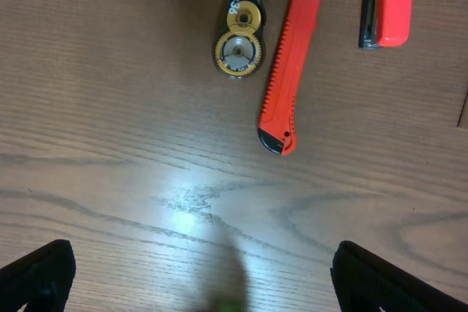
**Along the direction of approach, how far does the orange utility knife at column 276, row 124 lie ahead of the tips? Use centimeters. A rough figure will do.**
Approx. 17 cm.

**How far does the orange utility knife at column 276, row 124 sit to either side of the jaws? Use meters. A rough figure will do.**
0.07 m to the right to line up with the orange utility knife at column 276, row 124.

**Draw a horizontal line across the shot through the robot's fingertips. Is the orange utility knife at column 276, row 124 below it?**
No.

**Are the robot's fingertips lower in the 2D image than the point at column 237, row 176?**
Yes.

